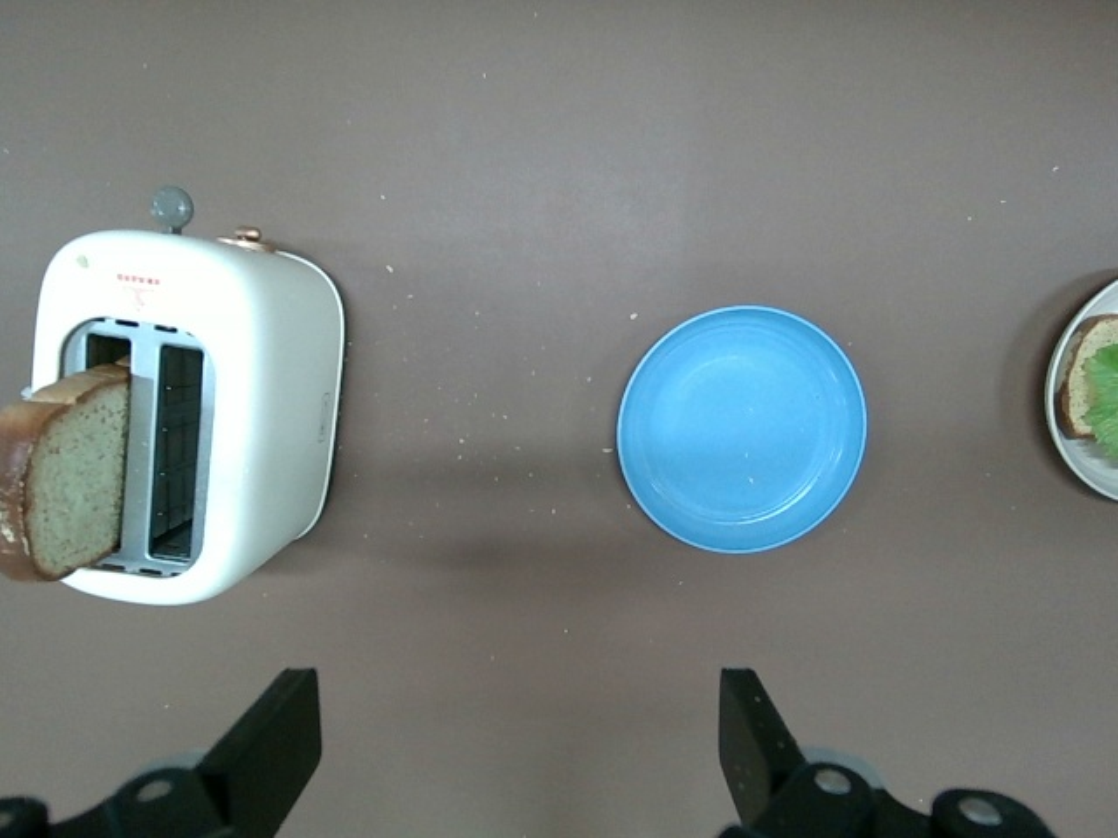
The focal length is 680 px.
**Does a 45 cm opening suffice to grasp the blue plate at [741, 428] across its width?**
Yes.

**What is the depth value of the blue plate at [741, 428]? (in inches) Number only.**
22

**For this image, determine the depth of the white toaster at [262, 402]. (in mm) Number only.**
401

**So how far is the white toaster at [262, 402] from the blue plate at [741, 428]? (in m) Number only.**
0.36

